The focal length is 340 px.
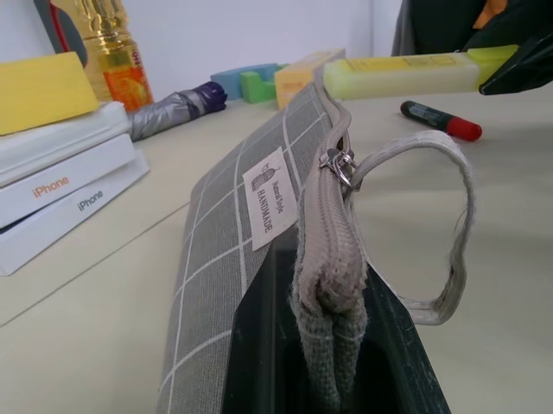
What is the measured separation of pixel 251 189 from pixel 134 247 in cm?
14.3

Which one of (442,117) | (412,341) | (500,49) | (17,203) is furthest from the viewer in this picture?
(442,117)

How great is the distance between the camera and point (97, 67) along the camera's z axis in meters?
0.529

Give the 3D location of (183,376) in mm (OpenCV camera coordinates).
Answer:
(-31, 56, 112)

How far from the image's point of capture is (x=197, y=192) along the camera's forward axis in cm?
22.3

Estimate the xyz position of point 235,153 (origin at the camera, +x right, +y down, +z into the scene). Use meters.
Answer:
(-0.024, -0.033, 0.204)

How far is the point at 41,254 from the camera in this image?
27.0 centimetres

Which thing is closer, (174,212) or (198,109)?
(174,212)

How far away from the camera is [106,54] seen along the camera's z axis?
526mm

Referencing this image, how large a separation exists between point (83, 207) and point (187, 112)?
11.55 inches

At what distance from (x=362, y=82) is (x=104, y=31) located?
507 mm

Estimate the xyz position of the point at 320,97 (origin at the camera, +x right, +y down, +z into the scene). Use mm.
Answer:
(22, -54, 167)

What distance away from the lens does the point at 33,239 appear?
0.268 meters

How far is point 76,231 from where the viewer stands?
29.6 centimetres

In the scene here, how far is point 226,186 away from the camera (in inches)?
7.11

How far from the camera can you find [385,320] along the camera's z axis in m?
0.063

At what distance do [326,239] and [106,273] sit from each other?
0.212 m

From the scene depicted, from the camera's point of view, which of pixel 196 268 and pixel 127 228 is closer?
pixel 196 268

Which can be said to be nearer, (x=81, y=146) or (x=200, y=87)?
(x=81, y=146)

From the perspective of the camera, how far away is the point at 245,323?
0.065 m

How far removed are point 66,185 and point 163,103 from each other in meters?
0.281

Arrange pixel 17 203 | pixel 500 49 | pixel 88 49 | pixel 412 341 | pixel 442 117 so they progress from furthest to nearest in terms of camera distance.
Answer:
pixel 88 49, pixel 442 117, pixel 17 203, pixel 500 49, pixel 412 341

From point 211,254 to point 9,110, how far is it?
248 millimetres
